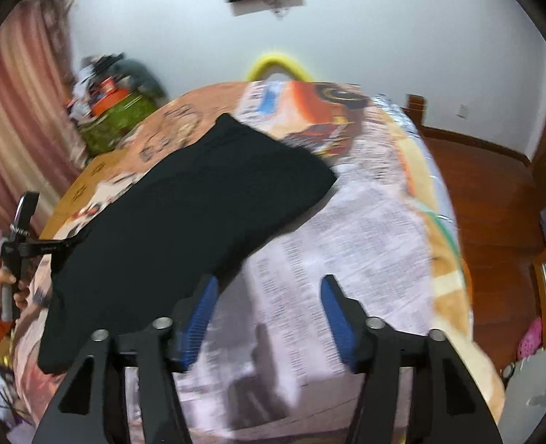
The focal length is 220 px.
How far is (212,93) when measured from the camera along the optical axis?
24.62 inches

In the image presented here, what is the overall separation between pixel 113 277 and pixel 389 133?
0.47 m

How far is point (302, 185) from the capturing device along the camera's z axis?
239 mm

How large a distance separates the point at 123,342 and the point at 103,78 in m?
1.85

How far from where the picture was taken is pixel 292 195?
0.765 ft

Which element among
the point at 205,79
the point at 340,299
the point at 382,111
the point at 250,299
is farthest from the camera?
the point at 205,79

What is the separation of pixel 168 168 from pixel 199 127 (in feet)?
0.76

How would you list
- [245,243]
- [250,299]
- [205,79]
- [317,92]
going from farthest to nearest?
[205,79], [317,92], [245,243], [250,299]

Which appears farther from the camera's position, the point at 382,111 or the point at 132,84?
the point at 132,84

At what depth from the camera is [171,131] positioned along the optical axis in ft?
1.92

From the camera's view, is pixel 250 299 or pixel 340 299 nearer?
pixel 340 299

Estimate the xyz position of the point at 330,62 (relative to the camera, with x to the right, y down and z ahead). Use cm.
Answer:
(34.0, -92.8, 102.7)

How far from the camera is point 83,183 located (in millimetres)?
657

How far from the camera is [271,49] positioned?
3.395ft

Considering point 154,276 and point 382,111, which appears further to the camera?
point 382,111

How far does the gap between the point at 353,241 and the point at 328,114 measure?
0.36 m

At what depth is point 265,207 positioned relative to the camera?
0.756 feet

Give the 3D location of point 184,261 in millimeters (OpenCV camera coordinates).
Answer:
(-88, 39, 209)

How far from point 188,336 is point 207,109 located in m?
0.64

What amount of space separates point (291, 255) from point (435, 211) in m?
0.23

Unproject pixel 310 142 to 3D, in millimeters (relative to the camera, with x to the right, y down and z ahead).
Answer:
(61, -131, 349)

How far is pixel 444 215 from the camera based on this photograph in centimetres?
26.9

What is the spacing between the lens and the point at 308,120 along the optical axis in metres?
0.45
